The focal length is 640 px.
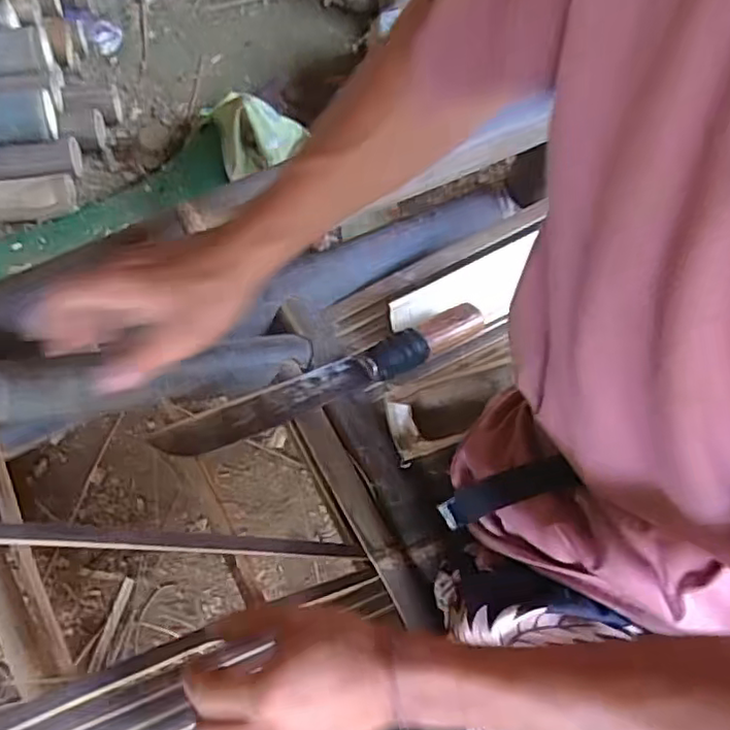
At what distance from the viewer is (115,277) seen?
374mm

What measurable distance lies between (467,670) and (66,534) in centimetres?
27.6

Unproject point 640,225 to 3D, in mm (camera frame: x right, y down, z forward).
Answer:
(103, -50, 270)

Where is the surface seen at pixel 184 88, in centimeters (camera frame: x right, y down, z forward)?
(-35.4, -51.6, 128.9)

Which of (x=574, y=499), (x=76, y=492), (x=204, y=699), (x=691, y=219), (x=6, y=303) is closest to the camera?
(x=691, y=219)

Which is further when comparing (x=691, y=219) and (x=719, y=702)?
(x=719, y=702)

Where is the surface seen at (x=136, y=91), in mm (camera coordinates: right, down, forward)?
(-438, -504, 1261)

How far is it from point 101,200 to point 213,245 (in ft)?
2.822

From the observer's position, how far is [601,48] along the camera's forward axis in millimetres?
259

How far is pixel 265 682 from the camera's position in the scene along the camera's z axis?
32.5 cm

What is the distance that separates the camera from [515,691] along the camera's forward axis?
0.314 metres

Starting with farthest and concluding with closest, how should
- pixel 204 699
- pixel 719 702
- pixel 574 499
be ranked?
1. pixel 574 499
2. pixel 204 699
3. pixel 719 702

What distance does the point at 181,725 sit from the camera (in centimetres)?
38.1

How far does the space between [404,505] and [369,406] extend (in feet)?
0.332

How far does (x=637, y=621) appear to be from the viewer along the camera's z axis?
0.438 metres

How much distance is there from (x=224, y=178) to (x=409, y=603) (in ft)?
2.857

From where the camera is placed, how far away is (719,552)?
14.85 inches

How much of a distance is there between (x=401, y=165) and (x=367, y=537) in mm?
309

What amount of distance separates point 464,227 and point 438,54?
1.299 ft

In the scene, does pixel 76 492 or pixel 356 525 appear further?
pixel 76 492

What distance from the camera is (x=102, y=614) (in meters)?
0.827

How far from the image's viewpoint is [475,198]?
78.3 centimetres

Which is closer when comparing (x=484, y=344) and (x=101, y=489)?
(x=484, y=344)
